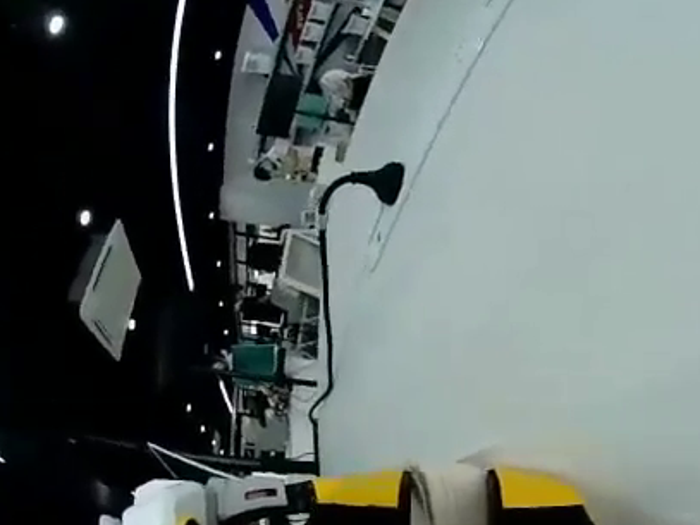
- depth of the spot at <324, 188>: 3695 millimeters.
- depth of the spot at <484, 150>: 168 millimeters.
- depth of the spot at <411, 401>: 209 millimeters.
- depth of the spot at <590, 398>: 78 millimeters.
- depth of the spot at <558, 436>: 87 millimeters.
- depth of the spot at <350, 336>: 435 millimeters.
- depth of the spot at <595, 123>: 92 millimeters.
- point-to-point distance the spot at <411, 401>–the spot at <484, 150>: 151 millimeters.
